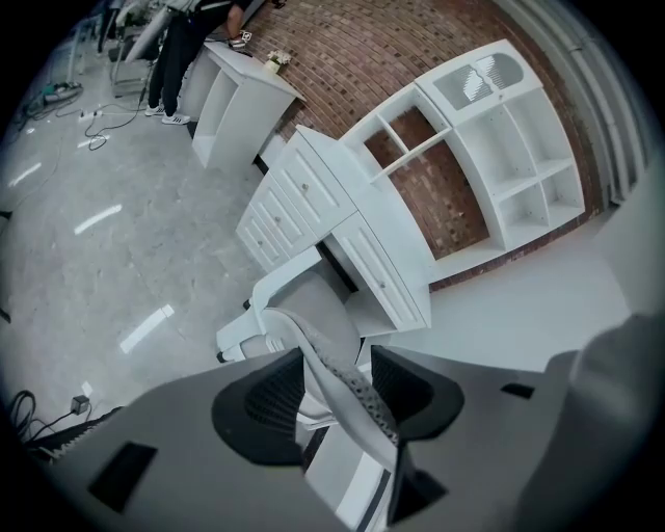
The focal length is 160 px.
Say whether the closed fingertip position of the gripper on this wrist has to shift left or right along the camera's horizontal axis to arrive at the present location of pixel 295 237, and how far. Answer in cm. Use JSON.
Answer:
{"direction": "left", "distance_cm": 18.9}

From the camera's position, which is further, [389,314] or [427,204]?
[427,204]

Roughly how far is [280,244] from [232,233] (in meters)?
0.399

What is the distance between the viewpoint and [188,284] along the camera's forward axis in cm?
61.5

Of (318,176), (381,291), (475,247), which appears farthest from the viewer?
(475,247)

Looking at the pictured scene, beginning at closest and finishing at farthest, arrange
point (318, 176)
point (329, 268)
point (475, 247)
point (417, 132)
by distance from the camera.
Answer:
point (318, 176) → point (417, 132) → point (475, 247) → point (329, 268)

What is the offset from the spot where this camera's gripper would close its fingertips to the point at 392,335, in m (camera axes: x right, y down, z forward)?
(0.439, 0.461, 1.025)

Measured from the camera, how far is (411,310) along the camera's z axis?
631mm

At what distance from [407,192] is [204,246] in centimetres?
130.5

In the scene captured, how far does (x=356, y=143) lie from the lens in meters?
0.803

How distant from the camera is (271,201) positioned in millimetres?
657

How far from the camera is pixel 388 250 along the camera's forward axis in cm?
55.8

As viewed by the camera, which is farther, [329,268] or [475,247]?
[329,268]

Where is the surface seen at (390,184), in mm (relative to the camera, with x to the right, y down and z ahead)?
(349, -536, 893)

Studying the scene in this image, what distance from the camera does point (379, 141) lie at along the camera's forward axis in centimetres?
83.8

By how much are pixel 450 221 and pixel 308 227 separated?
3.153ft

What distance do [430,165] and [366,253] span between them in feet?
2.622

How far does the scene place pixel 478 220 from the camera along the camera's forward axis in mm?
825

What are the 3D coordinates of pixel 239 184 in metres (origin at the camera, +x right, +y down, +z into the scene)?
(-0.740, -0.661, 1.028)

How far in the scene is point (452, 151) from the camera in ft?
2.155

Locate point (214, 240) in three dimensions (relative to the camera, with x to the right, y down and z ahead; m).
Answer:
(-0.704, -0.168, 0.784)

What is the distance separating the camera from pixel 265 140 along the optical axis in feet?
3.557

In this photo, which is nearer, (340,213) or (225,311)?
(340,213)

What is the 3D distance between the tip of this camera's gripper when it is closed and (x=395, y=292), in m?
0.567

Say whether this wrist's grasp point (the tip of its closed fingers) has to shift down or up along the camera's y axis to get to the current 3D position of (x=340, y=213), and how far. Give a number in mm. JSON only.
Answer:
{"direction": "up", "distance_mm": 258}

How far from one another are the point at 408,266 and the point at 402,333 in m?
0.661

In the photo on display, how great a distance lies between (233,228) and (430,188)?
4.298ft
